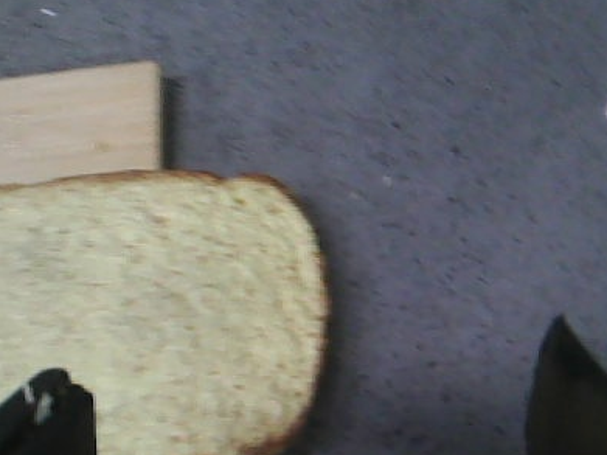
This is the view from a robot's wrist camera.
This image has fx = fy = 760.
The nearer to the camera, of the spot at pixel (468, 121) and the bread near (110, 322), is the bread near (110, 322).
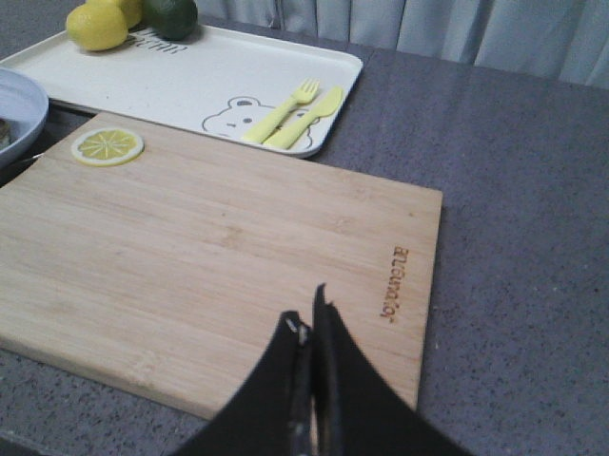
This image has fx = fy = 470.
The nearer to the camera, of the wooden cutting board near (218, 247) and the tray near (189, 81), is the wooden cutting board.
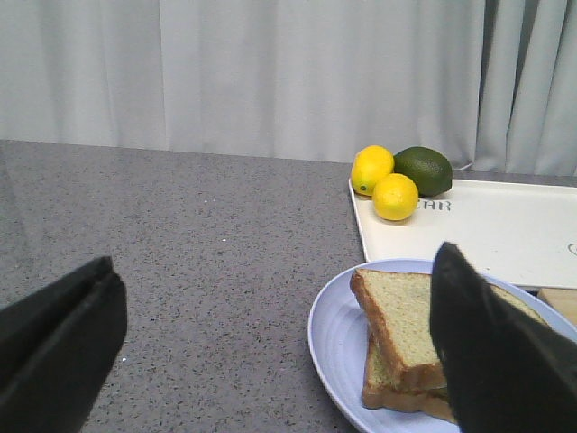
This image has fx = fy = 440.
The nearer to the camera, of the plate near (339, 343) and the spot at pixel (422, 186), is the plate near (339, 343).
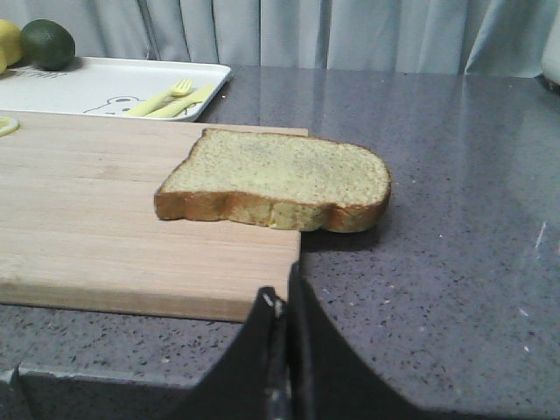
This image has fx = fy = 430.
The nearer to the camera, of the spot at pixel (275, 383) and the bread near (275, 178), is the spot at pixel (275, 383).
